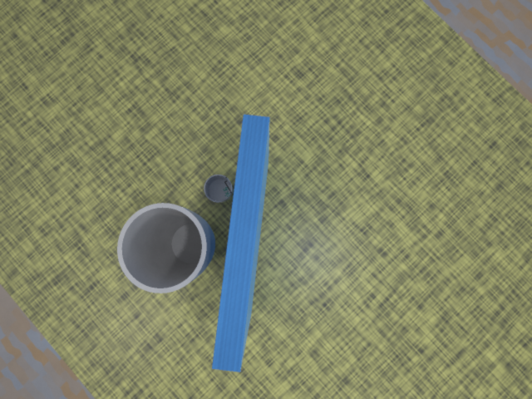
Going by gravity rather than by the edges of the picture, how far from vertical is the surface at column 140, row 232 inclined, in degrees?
2
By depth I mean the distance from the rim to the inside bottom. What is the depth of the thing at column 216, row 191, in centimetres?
2.0
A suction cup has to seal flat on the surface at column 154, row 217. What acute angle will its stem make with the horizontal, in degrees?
2
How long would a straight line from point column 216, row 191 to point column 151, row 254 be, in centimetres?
11.6
